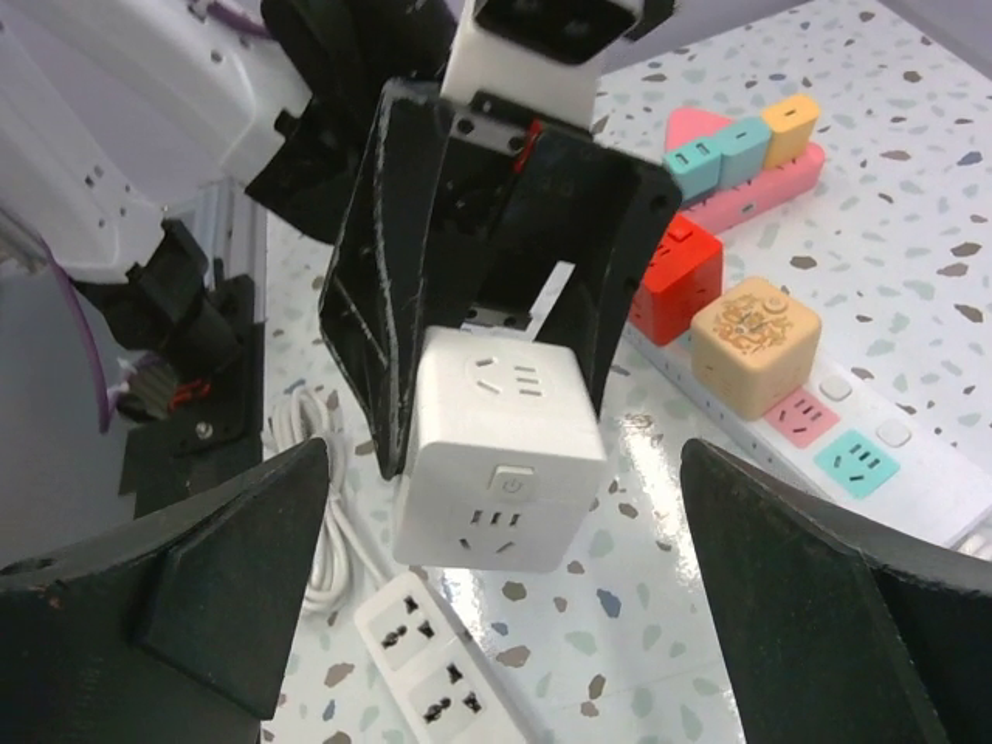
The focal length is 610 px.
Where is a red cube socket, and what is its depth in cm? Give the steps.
Pixel: (684, 278)
Endpoints: (649, 337), (710, 234)
Size in pixels = sqrt((710 - 649)^2 + (337 - 234)^2) = 120 px
True size: about 7.8 cm
Depth = focal length * true size / size in pixels = 610 * 7.8 / 120 = 39.6 cm
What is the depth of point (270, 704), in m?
0.12
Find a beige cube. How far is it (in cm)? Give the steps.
Pixel: (755, 337)
Endpoints: (710, 388), (797, 301)
Size in pixels = sqrt((797 - 710)^2 + (388 - 301)^2) = 123 px
True size: about 7.3 cm
Depth = focal length * true size / size in pixels = 610 * 7.3 / 123 = 36.2 cm
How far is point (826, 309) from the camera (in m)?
0.45
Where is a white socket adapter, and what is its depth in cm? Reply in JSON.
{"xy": [504, 473], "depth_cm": 17.6}
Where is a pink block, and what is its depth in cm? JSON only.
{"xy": [780, 185], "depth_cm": 49.6}
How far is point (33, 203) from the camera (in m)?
0.38
